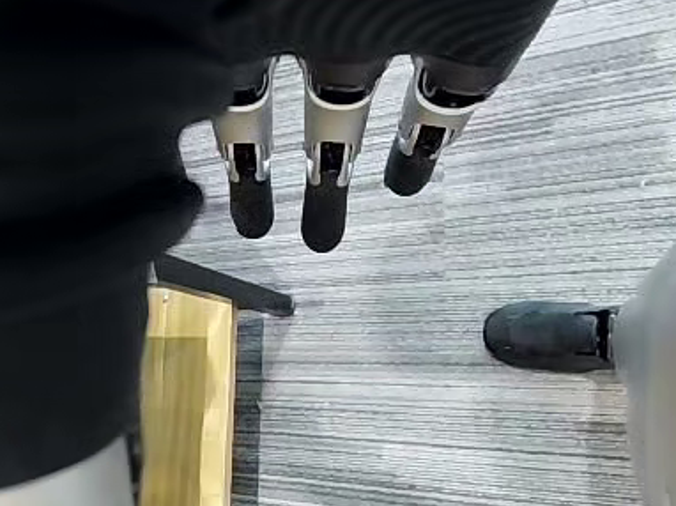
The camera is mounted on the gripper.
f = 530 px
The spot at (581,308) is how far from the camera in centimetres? 52.3 centimetres
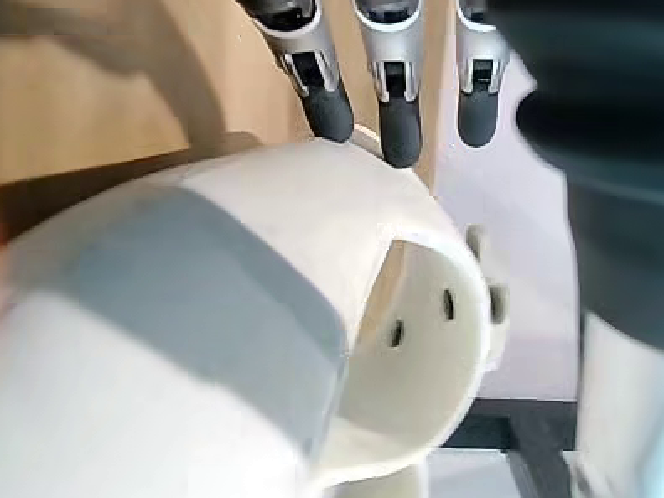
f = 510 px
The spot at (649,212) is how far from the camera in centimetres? 5.9 centimetres
